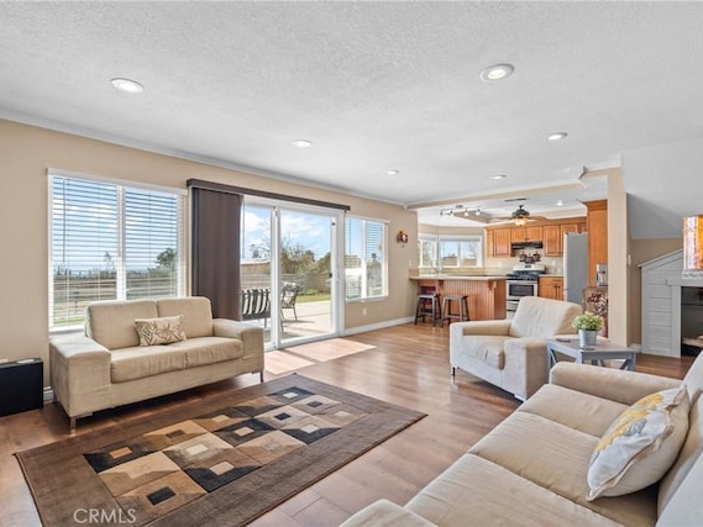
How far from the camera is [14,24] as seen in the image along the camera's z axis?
6.35ft

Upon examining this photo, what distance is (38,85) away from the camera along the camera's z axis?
2.62 meters

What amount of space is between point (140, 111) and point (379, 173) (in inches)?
116

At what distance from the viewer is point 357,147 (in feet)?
13.1

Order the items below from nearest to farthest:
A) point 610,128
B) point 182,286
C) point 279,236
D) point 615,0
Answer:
1. point 615,0
2. point 610,128
3. point 182,286
4. point 279,236

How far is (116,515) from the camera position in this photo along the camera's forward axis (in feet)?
5.96

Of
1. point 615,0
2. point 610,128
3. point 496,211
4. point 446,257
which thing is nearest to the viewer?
point 615,0

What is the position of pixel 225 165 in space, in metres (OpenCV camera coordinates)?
(-1.54, -1.20, 4.59)

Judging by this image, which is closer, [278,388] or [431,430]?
[431,430]

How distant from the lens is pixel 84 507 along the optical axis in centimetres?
186

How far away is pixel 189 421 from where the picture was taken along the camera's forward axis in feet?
9.39

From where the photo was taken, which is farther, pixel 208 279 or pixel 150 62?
pixel 208 279

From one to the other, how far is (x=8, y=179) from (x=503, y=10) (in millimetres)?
3837

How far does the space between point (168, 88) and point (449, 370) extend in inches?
148

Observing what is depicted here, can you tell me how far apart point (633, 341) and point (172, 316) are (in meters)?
5.68

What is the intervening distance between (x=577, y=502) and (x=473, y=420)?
1742 mm

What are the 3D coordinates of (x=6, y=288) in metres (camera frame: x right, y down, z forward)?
(-2.85, 0.20, 3.09)

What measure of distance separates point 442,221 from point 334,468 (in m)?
8.11

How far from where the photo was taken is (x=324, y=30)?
200cm

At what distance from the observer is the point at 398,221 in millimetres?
7419

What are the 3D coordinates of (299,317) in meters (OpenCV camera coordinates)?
(-0.78, 0.82, 5.64)

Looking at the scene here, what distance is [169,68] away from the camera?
2392 mm

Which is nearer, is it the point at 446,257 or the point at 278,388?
the point at 278,388
